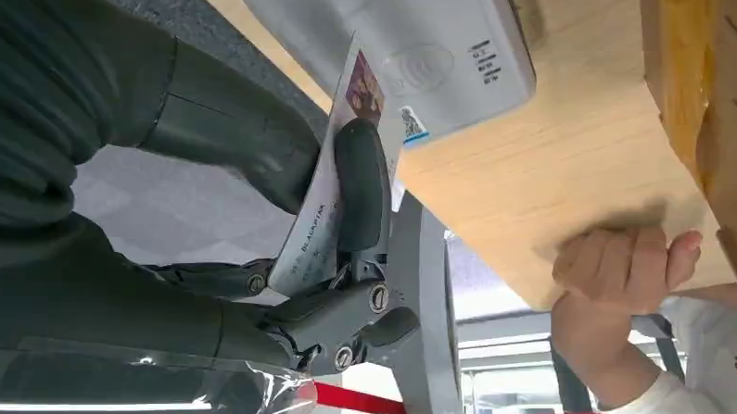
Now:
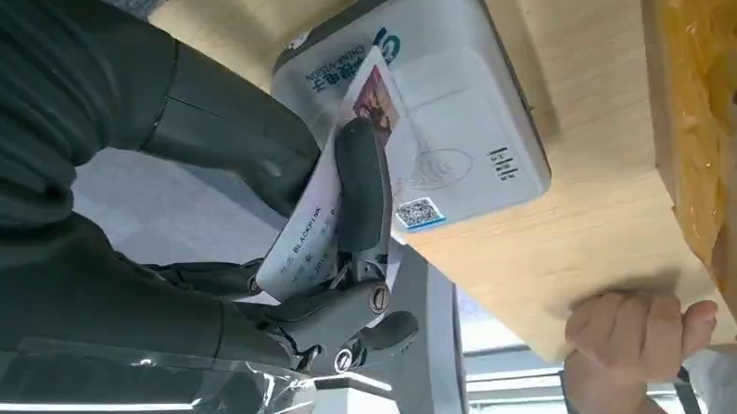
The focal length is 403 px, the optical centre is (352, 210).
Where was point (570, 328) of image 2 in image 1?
[558, 268]
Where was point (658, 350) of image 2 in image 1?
[642, 283]
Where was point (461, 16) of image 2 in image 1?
out of view
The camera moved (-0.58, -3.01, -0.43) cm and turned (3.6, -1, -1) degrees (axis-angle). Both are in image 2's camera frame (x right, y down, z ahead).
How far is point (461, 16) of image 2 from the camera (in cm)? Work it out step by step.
In image 1: out of view, so can't triangulate
Estimated depth ~ 12.2 cm
